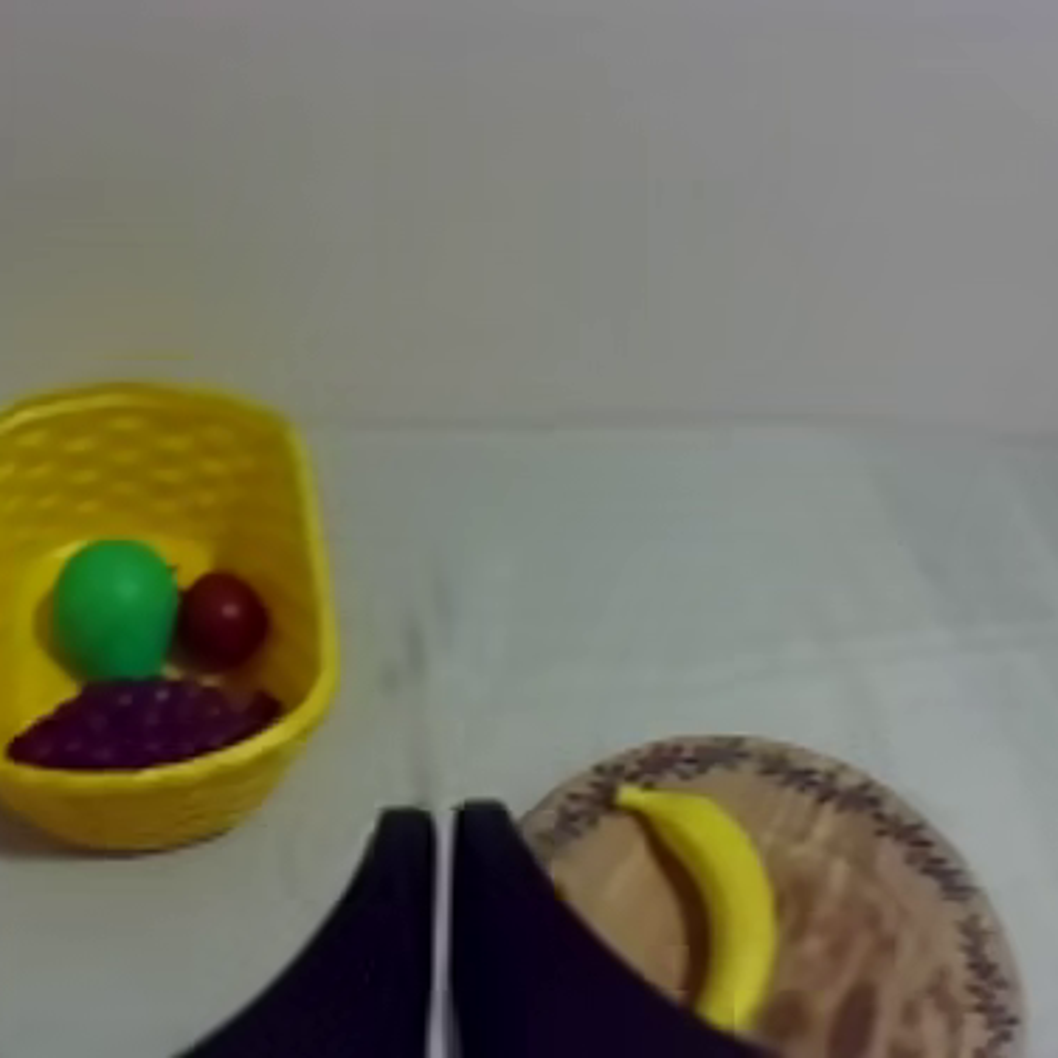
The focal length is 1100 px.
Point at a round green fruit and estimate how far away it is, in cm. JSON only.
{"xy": [113, 606], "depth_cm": 55.5}
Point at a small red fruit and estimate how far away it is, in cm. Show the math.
Pixel: (223, 617)
Edge pixels: (222, 572), (222, 671)
Span in pixels = 671 − 572 = 99 px
Real span ≈ 5.4 cm
Depth = focal length × real span / span in pixels = 1100 × 5.4 / 99 = 60.0 cm
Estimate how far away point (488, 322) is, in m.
0.707
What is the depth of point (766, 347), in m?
0.750
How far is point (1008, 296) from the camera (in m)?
0.737
